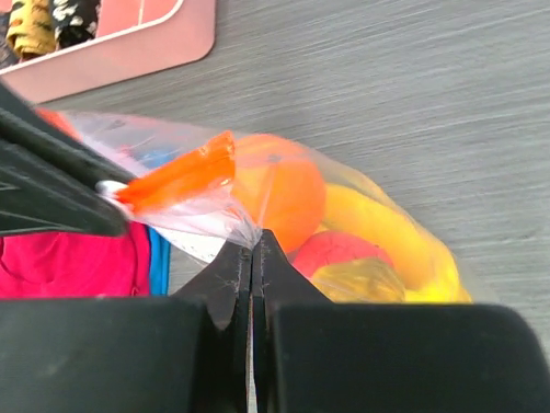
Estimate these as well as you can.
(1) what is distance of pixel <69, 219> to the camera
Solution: Estimated at 146 mm.
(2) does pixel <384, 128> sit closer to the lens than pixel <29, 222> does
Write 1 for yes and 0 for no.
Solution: 0
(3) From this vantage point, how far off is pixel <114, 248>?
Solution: Depth: 414 mm.
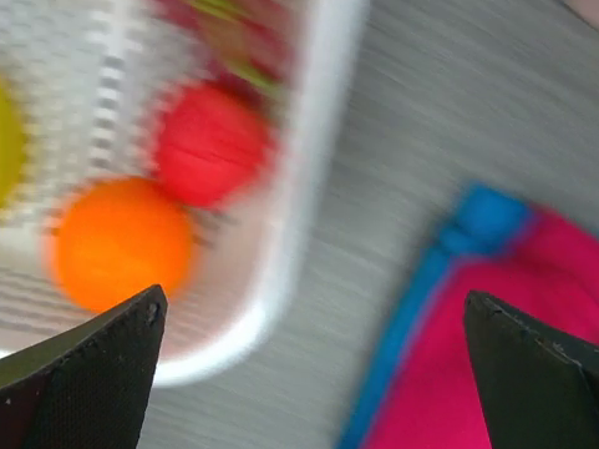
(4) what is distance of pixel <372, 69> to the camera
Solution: Estimated at 301 mm.
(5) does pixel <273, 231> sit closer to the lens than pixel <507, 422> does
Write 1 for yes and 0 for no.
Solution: 0
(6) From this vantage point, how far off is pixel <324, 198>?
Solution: Depth: 314 mm.
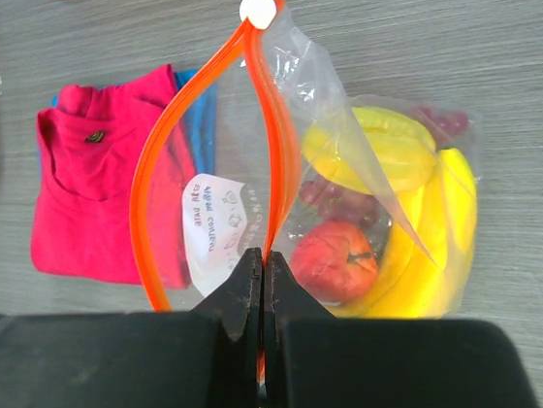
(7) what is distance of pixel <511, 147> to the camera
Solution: Estimated at 302 mm.
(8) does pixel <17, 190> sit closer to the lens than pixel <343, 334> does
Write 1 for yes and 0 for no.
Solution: 0
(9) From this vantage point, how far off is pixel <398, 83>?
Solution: Depth: 334 mm.
